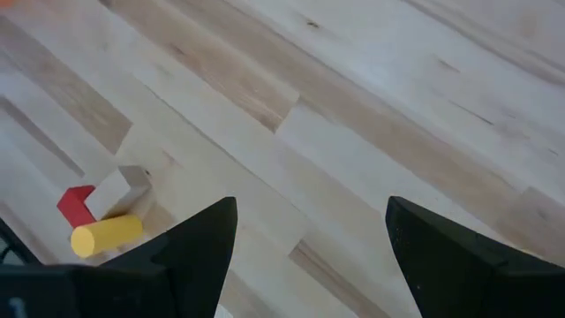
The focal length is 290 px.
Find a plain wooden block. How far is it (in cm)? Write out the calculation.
Pixel: (124, 185)
Endpoints: (94, 216), (141, 168)
Apparent span = √((141 − 94)² + (216 − 168)²) = 67 px
Actual span ≈ 6.9 cm
Depth = focal length × actual span / apparent span = 290 × 6.9 / 67 = 29.9 cm
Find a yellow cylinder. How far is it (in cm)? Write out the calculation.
Pixel: (99, 237)
Endpoints: (102, 220), (111, 248)
Apparent span = √((111 − 102)² + (248 − 220)²) = 29 px
Actual span ≈ 2.9 cm
Depth = focal length × actual span / apparent span = 290 × 2.9 / 29 = 29.0 cm
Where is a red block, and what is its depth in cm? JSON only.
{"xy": [73, 208], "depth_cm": 30.9}
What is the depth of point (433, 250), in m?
0.08
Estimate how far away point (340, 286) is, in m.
0.26
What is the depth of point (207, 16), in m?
0.29
